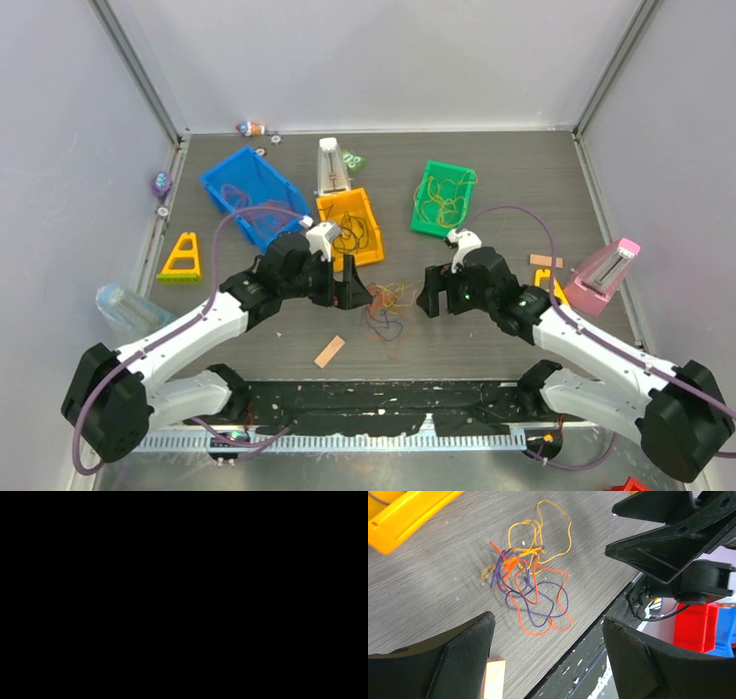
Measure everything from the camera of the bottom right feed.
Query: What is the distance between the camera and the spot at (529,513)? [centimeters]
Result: 26.7 centimeters
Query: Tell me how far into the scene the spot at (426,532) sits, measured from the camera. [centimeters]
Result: 19.5 centimeters
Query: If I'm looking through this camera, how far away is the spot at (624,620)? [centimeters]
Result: 42.2 centimeters
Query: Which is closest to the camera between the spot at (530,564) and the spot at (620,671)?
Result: The spot at (620,671)
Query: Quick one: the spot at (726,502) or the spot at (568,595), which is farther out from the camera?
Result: The spot at (568,595)
